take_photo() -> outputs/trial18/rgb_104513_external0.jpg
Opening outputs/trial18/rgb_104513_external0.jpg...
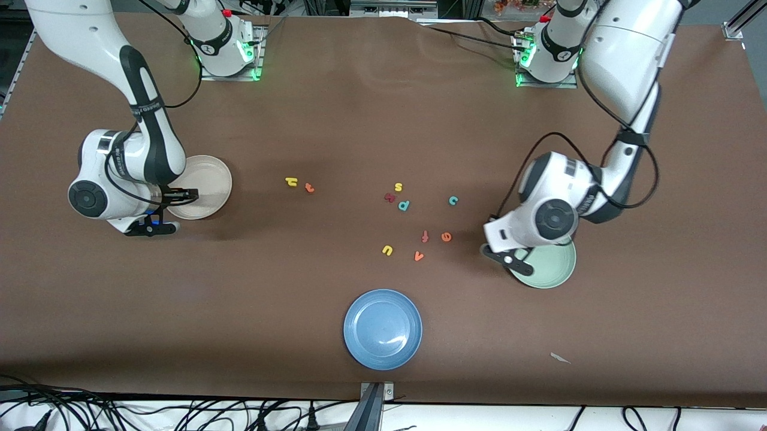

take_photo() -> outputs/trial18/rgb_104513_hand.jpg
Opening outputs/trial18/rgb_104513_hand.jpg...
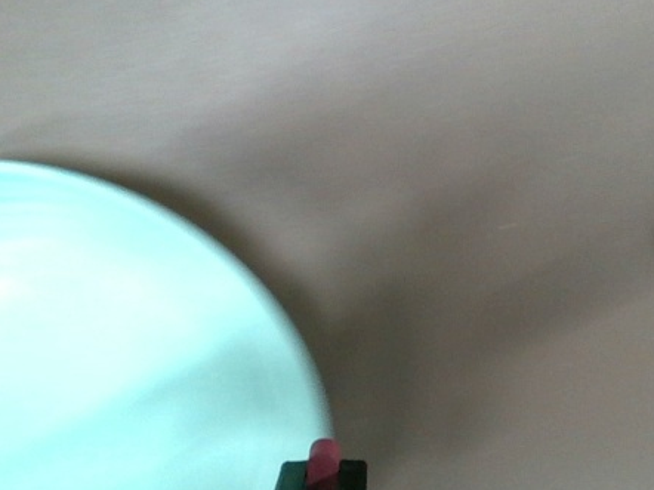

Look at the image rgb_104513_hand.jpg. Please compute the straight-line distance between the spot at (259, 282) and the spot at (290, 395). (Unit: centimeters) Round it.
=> 4cm
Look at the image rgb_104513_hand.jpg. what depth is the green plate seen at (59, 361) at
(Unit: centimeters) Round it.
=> 21cm
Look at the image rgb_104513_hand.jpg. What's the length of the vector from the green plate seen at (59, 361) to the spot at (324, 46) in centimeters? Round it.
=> 14cm
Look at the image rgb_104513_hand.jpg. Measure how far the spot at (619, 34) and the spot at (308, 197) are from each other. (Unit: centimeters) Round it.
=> 12cm
